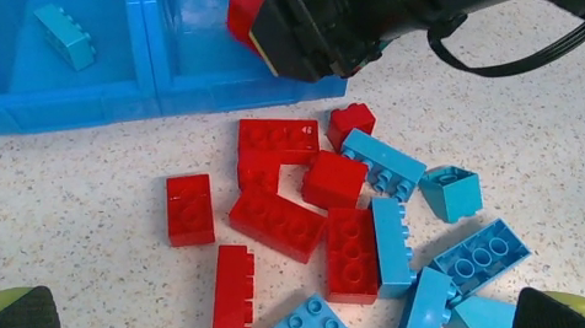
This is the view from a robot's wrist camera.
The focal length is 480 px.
Input: A vertical partition drawn in the image halfway between the light blue brick at [395, 256] and the long red lego at [234, 312] splits the picture in two. Which part holds the long red lego at [234, 312]: right or left? Format: JSON
Output: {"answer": "left"}
Input: From the camera's perspective, should a hand pushing the light blue brick at [395, 256] sideways away from the gripper start on its left or right side? Format: JSON
Output: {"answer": "left"}
